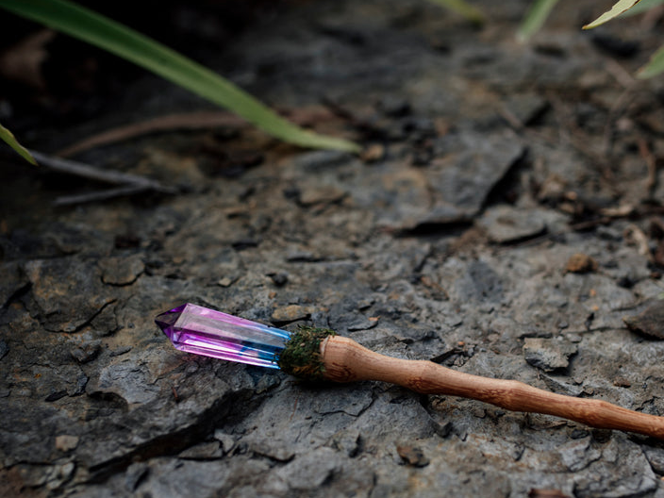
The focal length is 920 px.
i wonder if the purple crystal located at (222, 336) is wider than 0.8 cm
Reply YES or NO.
YES
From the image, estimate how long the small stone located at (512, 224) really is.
3.5 cm
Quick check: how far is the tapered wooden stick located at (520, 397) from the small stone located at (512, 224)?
12.8 cm
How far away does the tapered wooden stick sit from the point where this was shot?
36.4 cm
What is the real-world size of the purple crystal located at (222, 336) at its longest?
5.4 cm
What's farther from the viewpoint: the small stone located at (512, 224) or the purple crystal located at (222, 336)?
The small stone
